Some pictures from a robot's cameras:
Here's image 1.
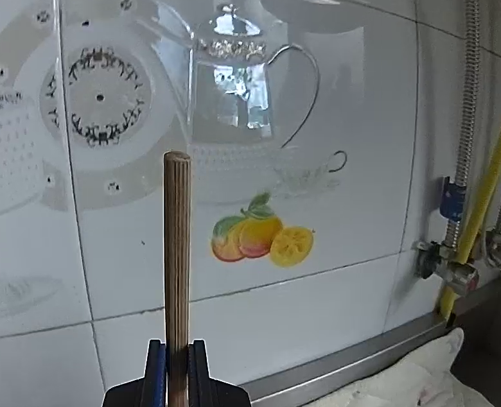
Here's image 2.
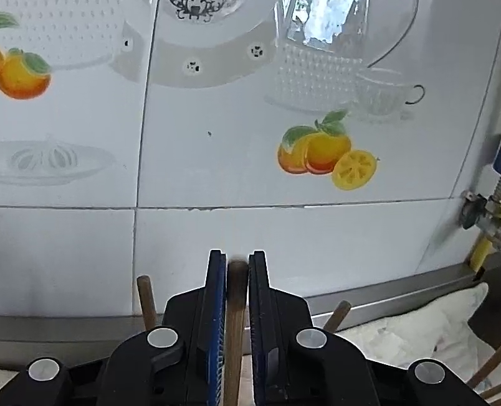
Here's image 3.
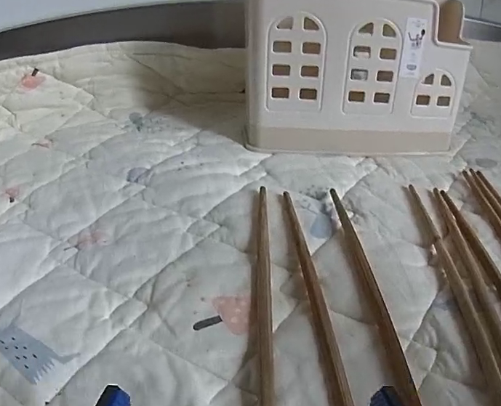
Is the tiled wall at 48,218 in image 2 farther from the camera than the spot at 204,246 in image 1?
no
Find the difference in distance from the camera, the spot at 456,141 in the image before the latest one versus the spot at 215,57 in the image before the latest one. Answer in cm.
12.5
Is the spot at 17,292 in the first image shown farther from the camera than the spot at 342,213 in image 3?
no
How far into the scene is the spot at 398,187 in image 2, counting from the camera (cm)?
35.1
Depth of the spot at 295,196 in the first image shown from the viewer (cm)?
33.4
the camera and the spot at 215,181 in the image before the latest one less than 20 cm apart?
no
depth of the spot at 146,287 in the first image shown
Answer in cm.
29.0
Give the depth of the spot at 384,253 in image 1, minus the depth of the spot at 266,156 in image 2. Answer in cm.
13.5
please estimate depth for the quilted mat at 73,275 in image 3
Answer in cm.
24.6
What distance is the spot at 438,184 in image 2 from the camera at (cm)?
37.4
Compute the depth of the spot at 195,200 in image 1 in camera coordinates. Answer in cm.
29.0
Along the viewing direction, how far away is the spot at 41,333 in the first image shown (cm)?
25.6
